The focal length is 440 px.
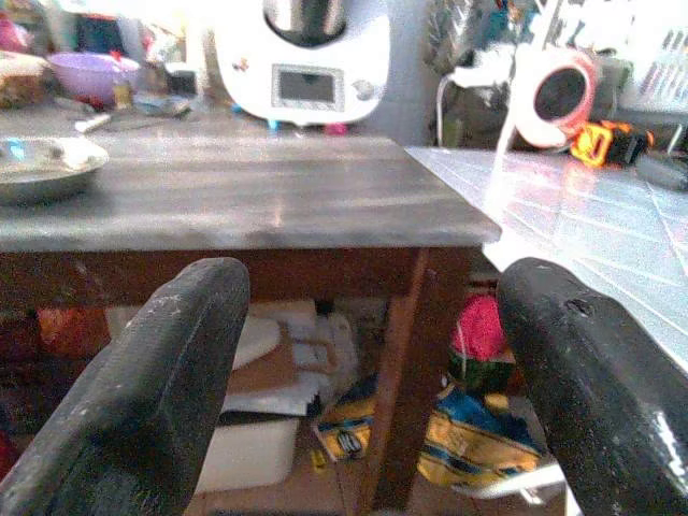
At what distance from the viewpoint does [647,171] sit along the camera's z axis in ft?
2.22

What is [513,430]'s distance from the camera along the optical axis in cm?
82.4

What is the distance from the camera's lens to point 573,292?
7.9 centimetres

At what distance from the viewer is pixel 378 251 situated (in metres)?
0.44

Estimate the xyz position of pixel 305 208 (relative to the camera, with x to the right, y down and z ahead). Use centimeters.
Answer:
(-4.0, -4.6, 42.5)

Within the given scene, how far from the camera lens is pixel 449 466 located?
0.83 meters

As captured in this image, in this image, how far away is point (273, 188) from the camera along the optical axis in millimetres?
464

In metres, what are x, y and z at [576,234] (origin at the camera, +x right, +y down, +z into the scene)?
(0.230, -0.021, 0.436)

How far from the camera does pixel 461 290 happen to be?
47.5cm

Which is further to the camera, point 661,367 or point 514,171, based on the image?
point 514,171

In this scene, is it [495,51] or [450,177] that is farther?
[495,51]

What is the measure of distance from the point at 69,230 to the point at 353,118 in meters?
0.50

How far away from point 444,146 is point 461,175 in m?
0.42

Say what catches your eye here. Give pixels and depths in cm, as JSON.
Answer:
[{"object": "dark-legged grey table", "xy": [247, 199], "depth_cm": 42.9}]

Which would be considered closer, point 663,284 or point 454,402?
point 663,284

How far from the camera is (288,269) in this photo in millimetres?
426

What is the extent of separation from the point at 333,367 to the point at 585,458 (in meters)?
0.86

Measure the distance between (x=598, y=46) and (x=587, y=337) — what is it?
0.97 m
